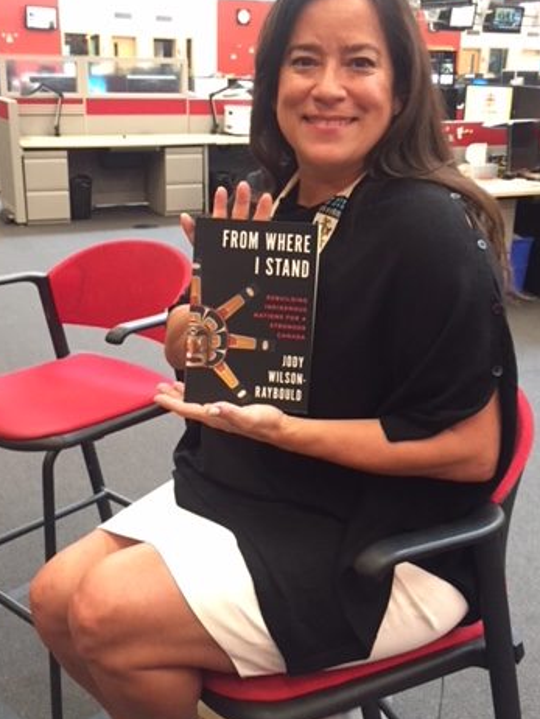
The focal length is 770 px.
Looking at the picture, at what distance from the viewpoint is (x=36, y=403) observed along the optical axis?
5.23 ft

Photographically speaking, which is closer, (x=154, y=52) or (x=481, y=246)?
(x=481, y=246)

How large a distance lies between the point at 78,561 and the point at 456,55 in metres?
9.69

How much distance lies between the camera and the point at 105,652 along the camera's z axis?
3.25ft

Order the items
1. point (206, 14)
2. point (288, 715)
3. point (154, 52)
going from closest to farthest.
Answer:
point (288, 715), point (154, 52), point (206, 14)

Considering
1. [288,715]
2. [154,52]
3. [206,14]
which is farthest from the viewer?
[206,14]

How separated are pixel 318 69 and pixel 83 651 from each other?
833 millimetres

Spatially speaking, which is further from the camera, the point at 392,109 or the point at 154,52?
the point at 154,52

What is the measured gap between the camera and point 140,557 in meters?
1.03

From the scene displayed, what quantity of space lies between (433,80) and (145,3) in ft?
46.8

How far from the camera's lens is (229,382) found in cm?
99

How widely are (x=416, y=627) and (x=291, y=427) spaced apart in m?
0.30

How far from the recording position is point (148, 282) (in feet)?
6.00

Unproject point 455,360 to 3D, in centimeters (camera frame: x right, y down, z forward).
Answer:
(22, 0, 93)

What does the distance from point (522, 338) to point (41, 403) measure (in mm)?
2939

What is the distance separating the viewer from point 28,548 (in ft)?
7.00

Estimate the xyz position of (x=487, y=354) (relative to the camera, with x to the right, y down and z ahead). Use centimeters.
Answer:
(27, -1, 94)

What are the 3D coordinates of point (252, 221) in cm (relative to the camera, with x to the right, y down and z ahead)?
(-2, -17, 95)

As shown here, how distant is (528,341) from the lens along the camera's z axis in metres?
3.90

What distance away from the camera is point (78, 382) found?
171cm

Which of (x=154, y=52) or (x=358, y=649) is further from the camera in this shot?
(x=154, y=52)

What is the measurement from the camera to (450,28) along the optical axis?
7253 mm

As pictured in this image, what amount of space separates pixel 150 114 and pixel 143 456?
4.89 meters
